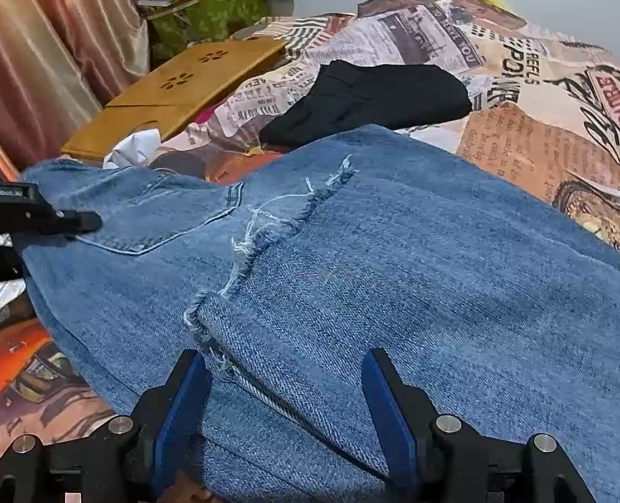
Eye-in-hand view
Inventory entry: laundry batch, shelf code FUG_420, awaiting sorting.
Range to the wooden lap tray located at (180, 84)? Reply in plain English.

651 millimetres, roughly.

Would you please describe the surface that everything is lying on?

The things are lying on what looks like a bed, covered with a newspaper-print spread.

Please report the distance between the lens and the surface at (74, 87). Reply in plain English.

I'd say 1167 millimetres.

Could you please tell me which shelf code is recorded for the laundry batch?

The shelf code is FUG_420.

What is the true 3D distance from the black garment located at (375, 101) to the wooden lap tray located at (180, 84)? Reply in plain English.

Roughly 463 millimetres in a straight line.

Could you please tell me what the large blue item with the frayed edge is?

It is a piece of denim clothing, which looks like a pair of jeans.

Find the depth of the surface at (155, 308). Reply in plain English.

136 millimetres from the camera.

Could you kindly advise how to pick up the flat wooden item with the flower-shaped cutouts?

Please grip it firmly by its edges and keep it level, as it is rigid and may have folding parts.

